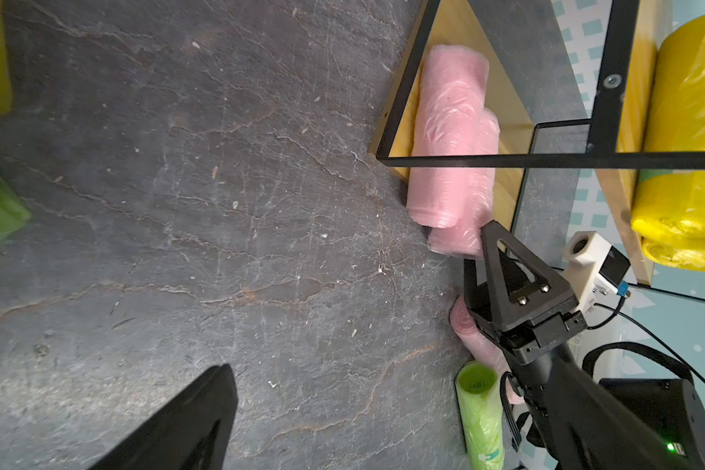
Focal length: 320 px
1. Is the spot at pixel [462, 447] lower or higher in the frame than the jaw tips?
lower
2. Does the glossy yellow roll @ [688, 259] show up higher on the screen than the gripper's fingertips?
yes
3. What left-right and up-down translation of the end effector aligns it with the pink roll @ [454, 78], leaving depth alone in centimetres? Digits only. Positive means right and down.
5.4, -5.5
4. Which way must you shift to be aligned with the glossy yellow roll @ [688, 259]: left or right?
right
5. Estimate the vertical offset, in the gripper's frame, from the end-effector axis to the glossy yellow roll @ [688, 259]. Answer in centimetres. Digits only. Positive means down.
4.6
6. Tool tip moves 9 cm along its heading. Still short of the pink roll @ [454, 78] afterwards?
yes
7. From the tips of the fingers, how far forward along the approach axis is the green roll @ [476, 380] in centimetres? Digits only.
20.9
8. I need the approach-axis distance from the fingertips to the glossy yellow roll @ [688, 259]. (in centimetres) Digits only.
12.1
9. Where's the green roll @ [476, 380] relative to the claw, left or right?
right
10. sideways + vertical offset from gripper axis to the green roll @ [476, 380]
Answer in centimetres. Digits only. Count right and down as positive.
11.5, 28.4
